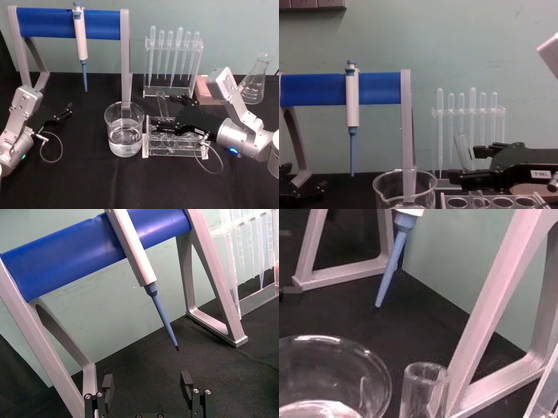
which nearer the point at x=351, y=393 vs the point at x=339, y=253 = The point at x=351, y=393.
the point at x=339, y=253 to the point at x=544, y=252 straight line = 40 centimetres.
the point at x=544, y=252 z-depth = 81 centimetres.
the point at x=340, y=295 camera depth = 56 centimetres.
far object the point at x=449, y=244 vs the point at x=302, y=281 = The point at x=449, y=244.
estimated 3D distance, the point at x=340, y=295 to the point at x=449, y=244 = 46 centimetres.
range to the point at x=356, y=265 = 61 centimetres.
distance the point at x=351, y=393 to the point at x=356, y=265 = 35 centimetres.
